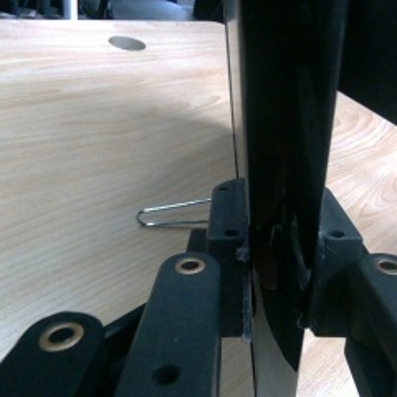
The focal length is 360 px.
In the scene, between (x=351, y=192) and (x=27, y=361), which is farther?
(x=351, y=192)

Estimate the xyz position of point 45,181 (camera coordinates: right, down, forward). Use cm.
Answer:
(-11.0, -1.3, 27.3)

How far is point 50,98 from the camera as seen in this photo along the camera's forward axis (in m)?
0.358

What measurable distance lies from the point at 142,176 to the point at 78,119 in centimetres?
9.5

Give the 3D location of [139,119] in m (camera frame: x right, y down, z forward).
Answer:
(-0.057, -0.078, 0.362)

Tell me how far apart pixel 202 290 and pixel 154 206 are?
210 mm

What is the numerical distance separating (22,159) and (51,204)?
55 millimetres

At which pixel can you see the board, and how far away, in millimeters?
(285, 124), 64 millimeters

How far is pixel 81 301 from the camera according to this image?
8.13 inches

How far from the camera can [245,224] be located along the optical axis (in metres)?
0.087

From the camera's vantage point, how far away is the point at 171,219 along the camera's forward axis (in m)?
0.267

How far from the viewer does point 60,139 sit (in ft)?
1.027

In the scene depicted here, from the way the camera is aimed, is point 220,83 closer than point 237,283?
No

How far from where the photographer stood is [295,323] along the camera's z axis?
83 mm

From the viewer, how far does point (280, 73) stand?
6.0cm

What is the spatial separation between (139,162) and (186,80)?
0.189m

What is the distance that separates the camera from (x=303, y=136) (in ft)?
0.210

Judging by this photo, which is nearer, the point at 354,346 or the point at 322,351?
the point at 354,346
